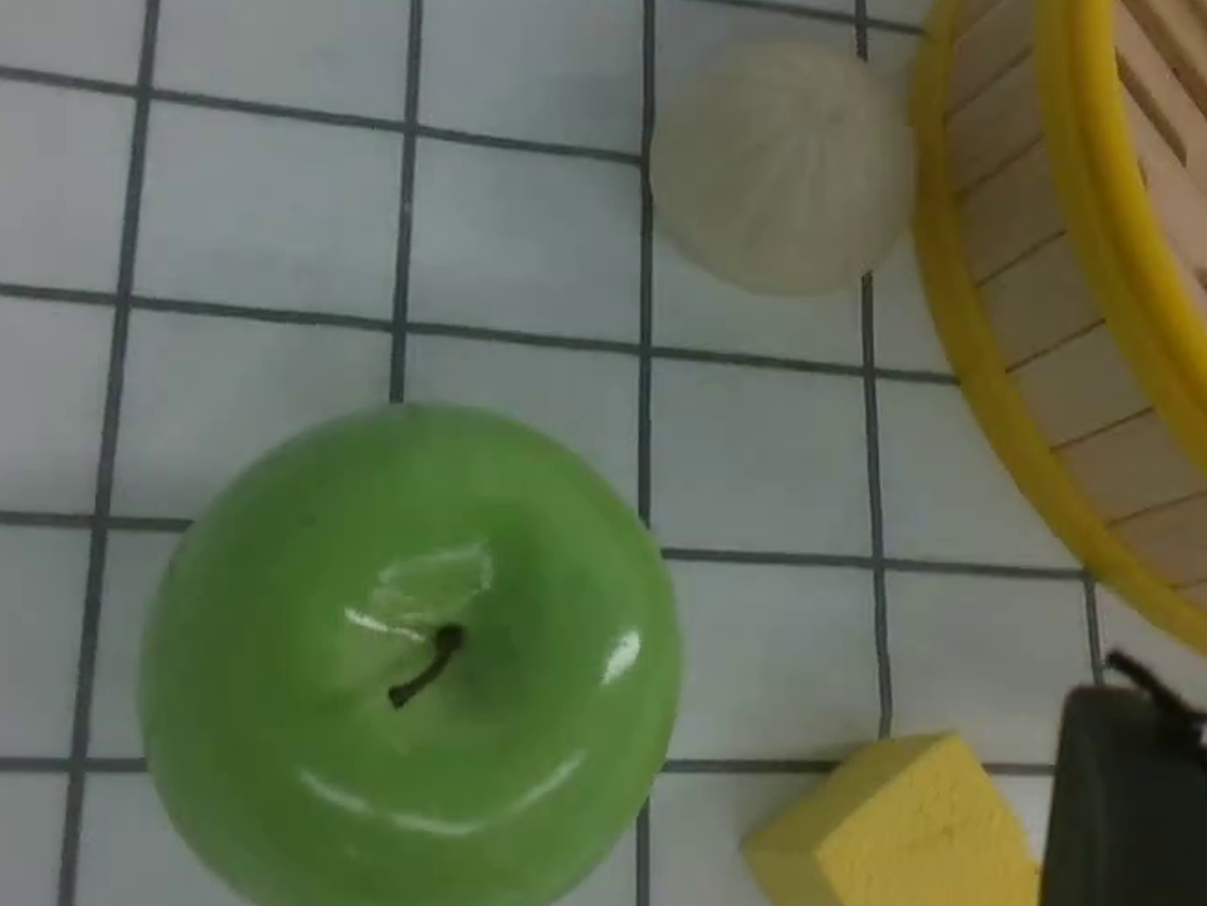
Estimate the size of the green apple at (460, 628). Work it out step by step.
Actual size: about 7.5 cm
Edges: (216, 872), (604, 485)
Size in the image = sqrt((604 - 216)^2 + (872 - 485)^2) = 548 px
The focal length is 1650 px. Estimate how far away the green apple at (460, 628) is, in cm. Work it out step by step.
Distance = focal length * actual size / size in the image = 1650 * 7.5 / 548 = 22.6 cm
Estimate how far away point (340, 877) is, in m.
0.222
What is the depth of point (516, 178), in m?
0.318
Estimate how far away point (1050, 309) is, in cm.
30.9
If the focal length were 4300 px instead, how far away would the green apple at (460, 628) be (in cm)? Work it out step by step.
Distance = focal length * actual size / size in the image = 4300 * 7.5 / 548 = 58.9 cm
